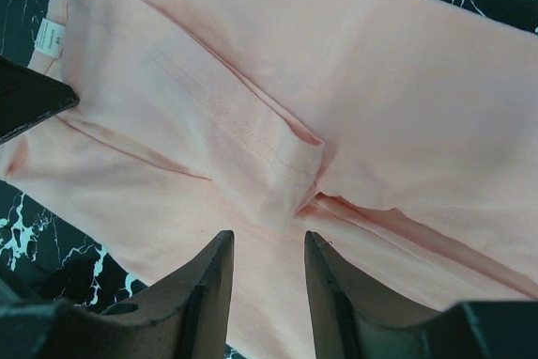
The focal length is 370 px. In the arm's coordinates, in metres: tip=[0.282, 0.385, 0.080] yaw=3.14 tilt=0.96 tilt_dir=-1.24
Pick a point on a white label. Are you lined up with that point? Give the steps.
White label: at (50, 38)
Spot straight below the gripper: (313, 229)
Gap right in the image ~ -0.205 m
Gap up in the image ~ 0.143 m
Image right, in the arm's axes = (cos(yaw), sin(yaw)) = (cos(3.14), sin(3.14)) = (-1.000, 0.002)
Image up, in the arm's axes = (-sin(yaw), cos(yaw)) = (-0.002, -1.000)
Move = gap right * image right + gap up * image up = -0.205 * (-1.000, 0.002) + 0.143 * (-0.002, -1.000) = (0.205, -0.143) m
Target = tip + move = (0.282, 0.385) + (0.205, -0.143) = (0.487, 0.242) m
Distance to move = sqrt(0.205**2 + (-0.143)**2) = 0.250 m
Lined up (within 0.02 m)? 0.250 >= 0.02, so no
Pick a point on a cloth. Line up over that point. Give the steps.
Cloth: at (269, 103)
Spot straight below the gripper: (313, 229)
Gap right in the image ~ -0.021 m
Gap up in the image ~ 0.069 m
Image right, in the arm's axes = (cos(yaw), sin(yaw)) = (cos(3.14), sin(3.14)) = (-1.000, 0.002)
Image up, in the arm's axes = (-sin(yaw), cos(yaw)) = (-0.002, -1.000)
Move = gap right * image right + gap up * image up = -0.021 * (-1.000, 0.002) + 0.069 * (-0.002, -1.000) = (0.021, -0.069) m
Target = tip + move = (0.282, 0.385) + (0.021, -0.069) = (0.303, 0.316) m
Distance to move = sqrt(0.021**2 + (-0.069)**2) = 0.072 m
Already lined up (within 0.02 m)? 0.072 >= 0.02, so no
